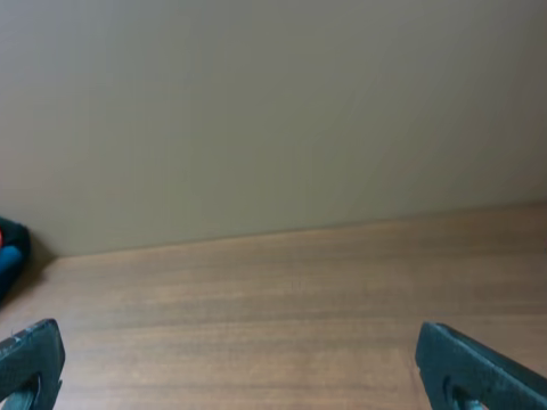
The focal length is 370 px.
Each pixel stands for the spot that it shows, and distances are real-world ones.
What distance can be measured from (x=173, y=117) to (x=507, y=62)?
488mm

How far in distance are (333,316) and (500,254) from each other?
244 millimetres

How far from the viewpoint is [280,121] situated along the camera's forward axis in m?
0.581

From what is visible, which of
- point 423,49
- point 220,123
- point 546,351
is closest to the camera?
point 546,351

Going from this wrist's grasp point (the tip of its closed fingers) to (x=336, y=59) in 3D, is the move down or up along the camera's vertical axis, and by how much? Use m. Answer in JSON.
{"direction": "up", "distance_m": 0.243}

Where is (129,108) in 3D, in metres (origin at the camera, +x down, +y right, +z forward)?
(-0.157, -0.236, 0.587)

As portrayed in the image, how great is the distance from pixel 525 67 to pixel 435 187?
201 millimetres

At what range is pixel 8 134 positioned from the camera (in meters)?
0.625

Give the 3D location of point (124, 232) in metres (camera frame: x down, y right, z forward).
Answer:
(0.055, -0.292, 0.704)

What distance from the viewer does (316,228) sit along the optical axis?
2.172ft

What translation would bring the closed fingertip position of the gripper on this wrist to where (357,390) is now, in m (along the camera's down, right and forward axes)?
(0.142, 0.086, 0.263)

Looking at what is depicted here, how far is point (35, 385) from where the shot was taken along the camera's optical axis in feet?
0.257

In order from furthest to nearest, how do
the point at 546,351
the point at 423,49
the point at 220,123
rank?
the point at 220,123 → the point at 423,49 → the point at 546,351

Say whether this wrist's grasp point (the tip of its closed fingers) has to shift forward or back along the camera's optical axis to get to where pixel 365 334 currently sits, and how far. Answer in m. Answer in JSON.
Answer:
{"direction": "forward", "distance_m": 0.326}

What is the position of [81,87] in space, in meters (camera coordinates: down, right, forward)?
(-0.191, -0.311, 0.575)

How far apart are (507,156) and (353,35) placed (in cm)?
30.0

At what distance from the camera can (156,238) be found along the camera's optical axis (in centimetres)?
70.4

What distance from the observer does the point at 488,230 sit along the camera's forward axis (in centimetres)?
56.5

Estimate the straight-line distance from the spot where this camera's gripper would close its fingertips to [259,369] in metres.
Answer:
0.336

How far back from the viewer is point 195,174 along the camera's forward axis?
24.99 inches

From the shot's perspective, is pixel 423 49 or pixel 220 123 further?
pixel 220 123

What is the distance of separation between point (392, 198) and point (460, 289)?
0.206 metres

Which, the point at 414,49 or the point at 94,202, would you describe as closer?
the point at 414,49

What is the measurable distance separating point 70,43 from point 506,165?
69.8 cm

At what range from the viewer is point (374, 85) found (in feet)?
1.798

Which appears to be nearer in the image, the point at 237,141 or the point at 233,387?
the point at 233,387

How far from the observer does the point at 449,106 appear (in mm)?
555
